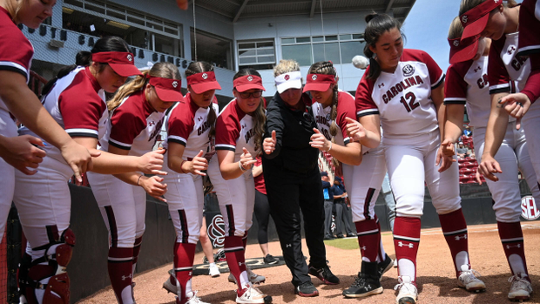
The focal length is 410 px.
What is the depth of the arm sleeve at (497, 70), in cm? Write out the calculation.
Edge pixels: (492, 40), (499, 93)
Actual size ≈ 37.7 cm
Apparent size = √((499 - 492)² + (93 - 40)²) = 53 px
Distance = focal length × actual size / apparent size = 410 × 37.7 / 53 = 291.6 cm
